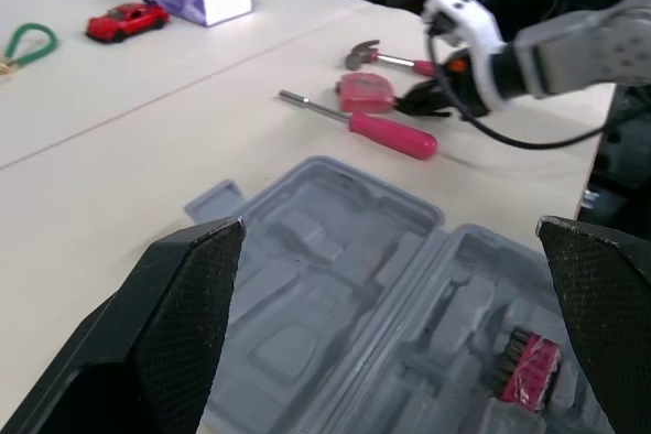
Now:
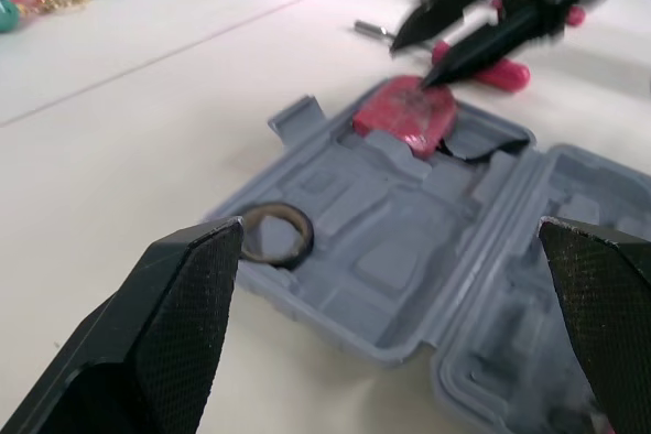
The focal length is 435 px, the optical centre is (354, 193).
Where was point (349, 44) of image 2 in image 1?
[273, 114]
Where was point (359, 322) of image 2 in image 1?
[254, 416]
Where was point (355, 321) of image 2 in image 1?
[249, 415]
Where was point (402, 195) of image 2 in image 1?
[309, 278]
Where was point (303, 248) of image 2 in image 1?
hidden
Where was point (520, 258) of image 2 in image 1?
[411, 343]
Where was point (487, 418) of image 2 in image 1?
out of view
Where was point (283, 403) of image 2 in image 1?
out of view
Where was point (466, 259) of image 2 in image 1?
[360, 346]
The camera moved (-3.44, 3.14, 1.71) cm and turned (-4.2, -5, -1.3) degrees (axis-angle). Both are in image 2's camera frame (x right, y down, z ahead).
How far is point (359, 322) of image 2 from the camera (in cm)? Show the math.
Match in image 1: (254, 416)
Lens distortion: small
Corrected for the turn = (254, 416) rotated by (4.2, 5, 1.3) degrees = (292, 372)
Disparity in x = 292 - 359 = -67 px
Pixels from centre = 292 - 354 = -62 px
Depth = (focal length · move right - pixels from centre · move ahead) / disparity = (435 · (-3.44) - (-62) · 1.71) / (-67) = (-1496.4 - (-106.02)) / (-67) = -1390.38 / (-67) = 20.8 cm
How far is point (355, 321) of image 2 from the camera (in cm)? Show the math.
Match in image 1: (249, 415)
Lens distortion: small
Corrected for the turn = (249, 415) rotated by (4.2, 5, 1.3) degrees = (287, 371)
Disparity in x = 287 - 355 = -68 px
Pixels from centre = 287 - 354 = -67 px
Depth = (focal length · move right - pixels from centre · move ahead) / disparity = (435 · (-3.44) - (-67) · 1.71) / (-68) = (-1496.4 - (-114.57)) / (-68) = -1381.83 / (-68) = 20.3 cm
